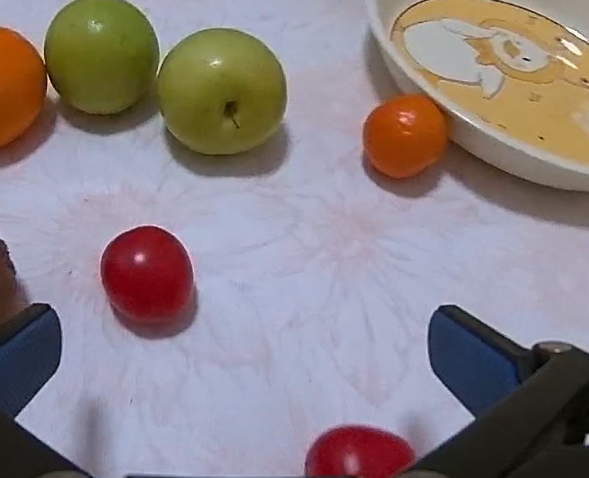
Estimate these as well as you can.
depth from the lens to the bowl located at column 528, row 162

24.8 cm

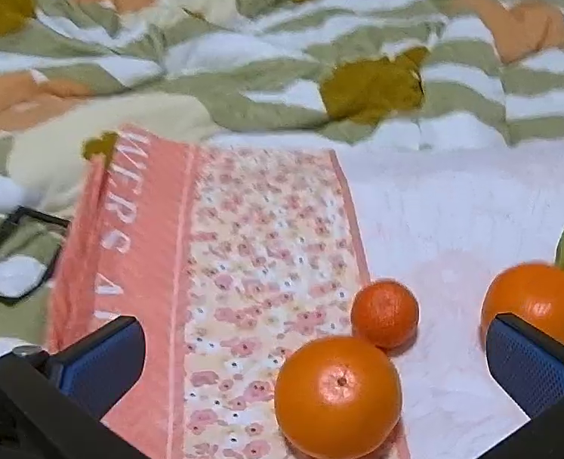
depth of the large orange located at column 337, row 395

23.3 cm

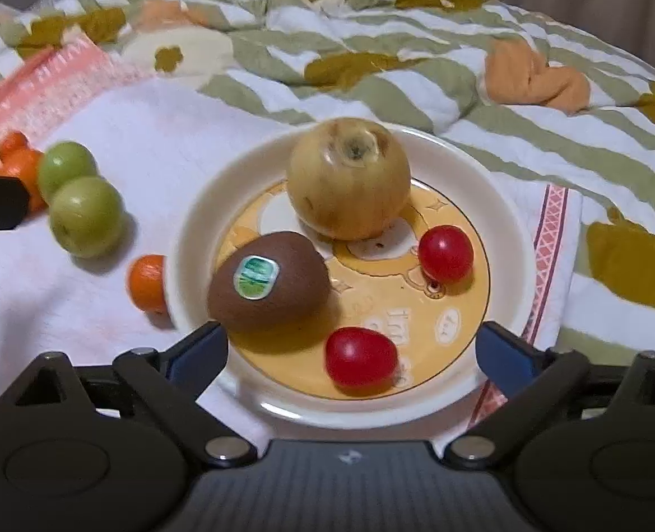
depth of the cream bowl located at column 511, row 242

22.1 cm

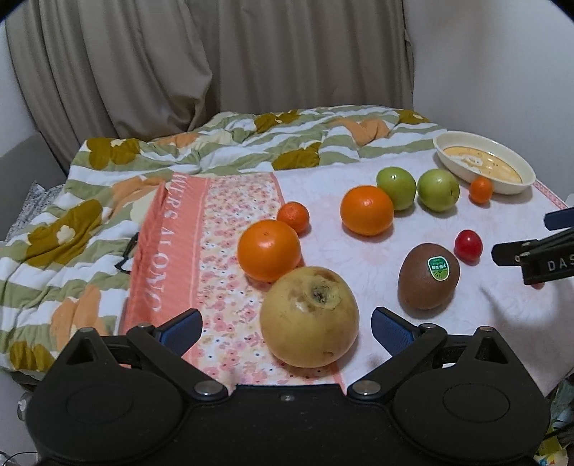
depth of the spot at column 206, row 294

24.9 cm

